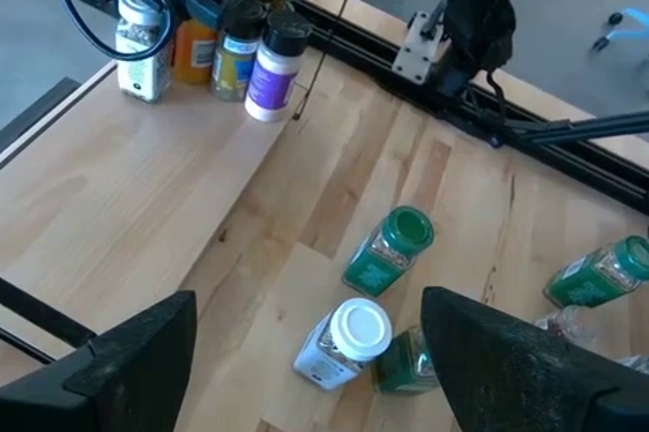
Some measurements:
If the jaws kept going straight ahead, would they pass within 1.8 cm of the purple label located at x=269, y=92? no
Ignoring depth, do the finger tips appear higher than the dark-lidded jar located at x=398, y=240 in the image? no
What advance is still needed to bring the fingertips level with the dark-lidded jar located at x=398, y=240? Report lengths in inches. roughly 10.1 in
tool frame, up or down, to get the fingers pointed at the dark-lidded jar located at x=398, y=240 down
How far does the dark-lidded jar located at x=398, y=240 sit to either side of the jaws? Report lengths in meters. 0.105 m right
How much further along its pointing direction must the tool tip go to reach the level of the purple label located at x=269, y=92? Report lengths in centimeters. roughly 38.4 cm
